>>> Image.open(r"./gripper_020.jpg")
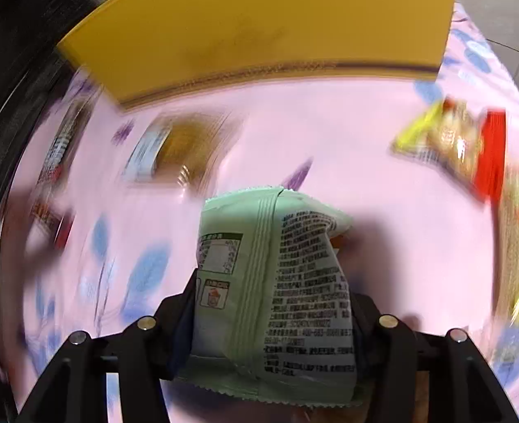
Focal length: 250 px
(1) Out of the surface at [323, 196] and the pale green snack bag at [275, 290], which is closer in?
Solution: pale green snack bag at [275, 290]
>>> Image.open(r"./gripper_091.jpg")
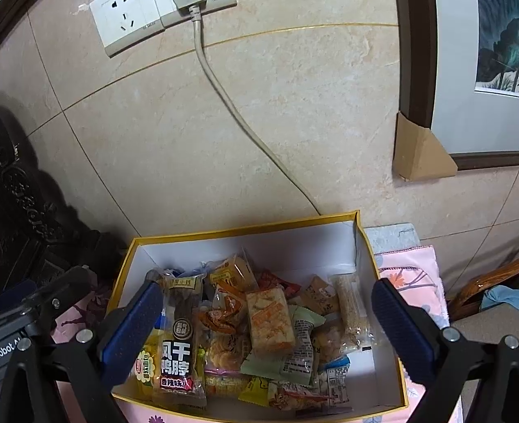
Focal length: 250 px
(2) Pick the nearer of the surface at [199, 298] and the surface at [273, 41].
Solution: surface at [273, 41]
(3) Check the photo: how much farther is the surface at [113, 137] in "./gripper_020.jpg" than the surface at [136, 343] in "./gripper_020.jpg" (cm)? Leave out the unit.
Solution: 16.7
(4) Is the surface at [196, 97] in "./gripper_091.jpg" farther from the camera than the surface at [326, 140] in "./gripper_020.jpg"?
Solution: yes
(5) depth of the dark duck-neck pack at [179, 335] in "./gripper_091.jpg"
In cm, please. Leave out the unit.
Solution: 24.9
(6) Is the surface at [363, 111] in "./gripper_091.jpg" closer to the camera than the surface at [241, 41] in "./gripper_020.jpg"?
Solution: no
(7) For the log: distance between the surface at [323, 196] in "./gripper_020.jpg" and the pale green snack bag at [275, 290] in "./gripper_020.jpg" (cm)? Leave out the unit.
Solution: 7.5
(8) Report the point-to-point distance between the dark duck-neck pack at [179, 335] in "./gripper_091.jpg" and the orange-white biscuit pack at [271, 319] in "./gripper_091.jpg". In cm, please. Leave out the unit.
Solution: 10.6
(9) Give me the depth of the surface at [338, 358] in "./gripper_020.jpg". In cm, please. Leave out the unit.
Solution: 6.9
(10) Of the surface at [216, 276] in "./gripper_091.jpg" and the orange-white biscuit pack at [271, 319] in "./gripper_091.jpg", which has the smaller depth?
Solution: orange-white biscuit pack at [271, 319] in "./gripper_091.jpg"
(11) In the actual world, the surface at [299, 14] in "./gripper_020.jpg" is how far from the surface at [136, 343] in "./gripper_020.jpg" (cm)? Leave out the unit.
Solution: 19.5
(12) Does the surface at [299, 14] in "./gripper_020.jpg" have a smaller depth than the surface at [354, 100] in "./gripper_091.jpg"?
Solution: yes
